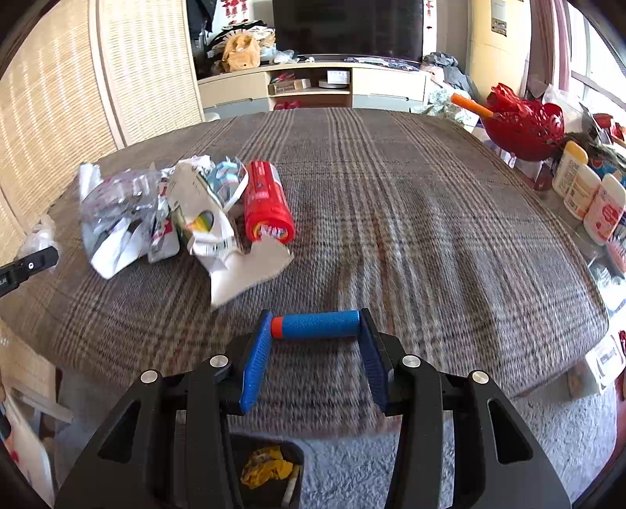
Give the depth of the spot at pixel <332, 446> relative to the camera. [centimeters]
8.8

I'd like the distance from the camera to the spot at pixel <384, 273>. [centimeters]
15.0

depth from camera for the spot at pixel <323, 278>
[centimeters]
15.0

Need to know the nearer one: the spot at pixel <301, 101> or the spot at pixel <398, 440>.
spot at pixel <398, 440>

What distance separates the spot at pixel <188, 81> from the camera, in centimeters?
74.2

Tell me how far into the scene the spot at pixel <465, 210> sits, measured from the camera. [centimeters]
19.3

